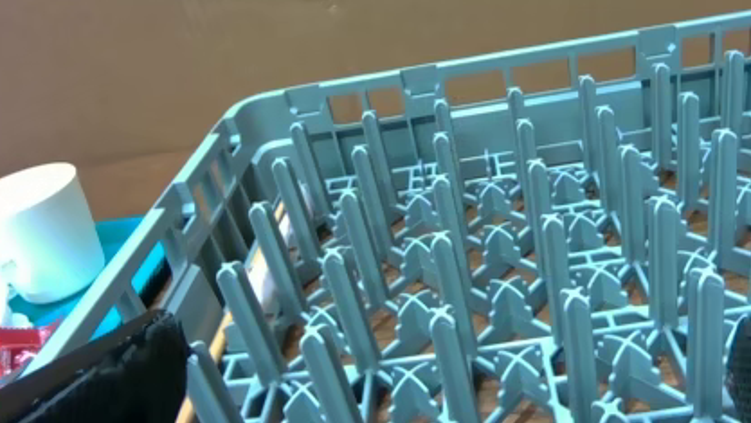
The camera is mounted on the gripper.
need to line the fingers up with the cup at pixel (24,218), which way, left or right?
From what I can see, left.

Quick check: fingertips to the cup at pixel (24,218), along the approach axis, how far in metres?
0.251 meters more.

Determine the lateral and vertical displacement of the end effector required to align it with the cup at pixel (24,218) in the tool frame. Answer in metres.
Go 0.290 meters to the left and 0.143 meters down.

